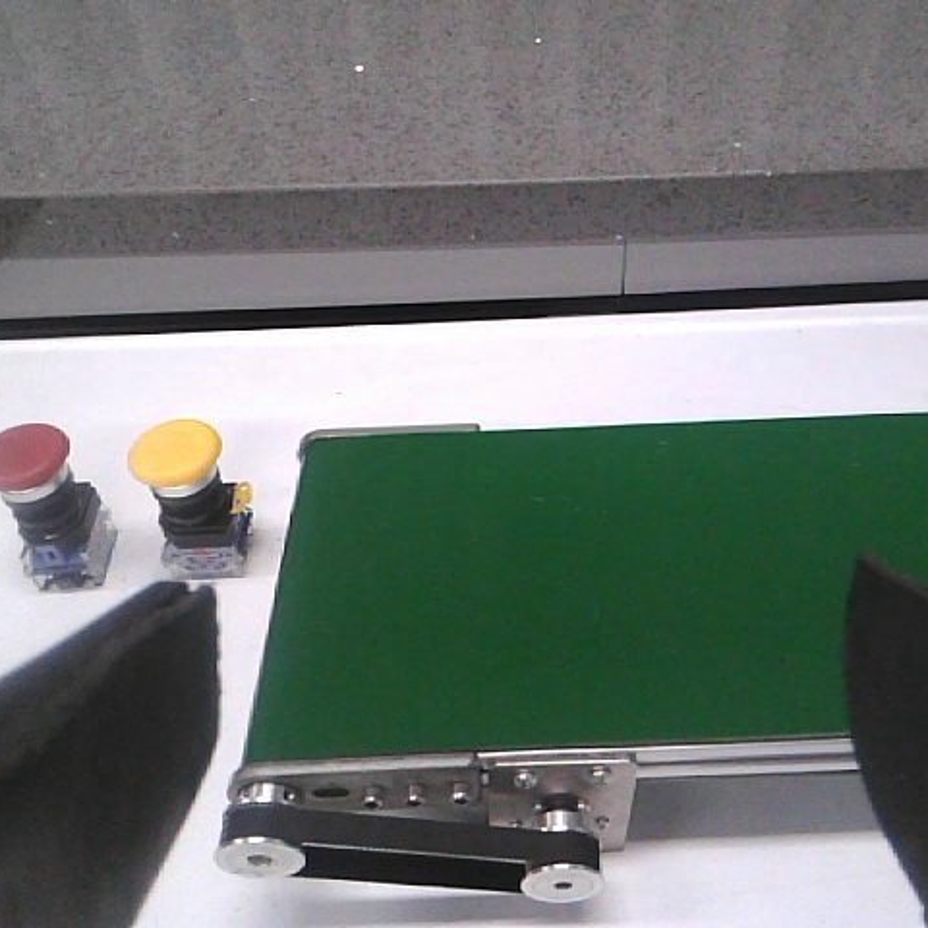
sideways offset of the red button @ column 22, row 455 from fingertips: 211 mm left.
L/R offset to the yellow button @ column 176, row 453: 147 mm left.
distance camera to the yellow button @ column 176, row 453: 407 mm.
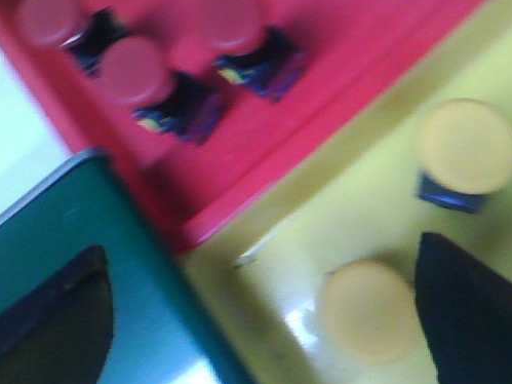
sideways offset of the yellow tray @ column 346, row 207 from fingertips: 45 mm right.
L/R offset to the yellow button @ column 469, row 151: 80 mm right.
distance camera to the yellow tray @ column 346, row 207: 269 mm.
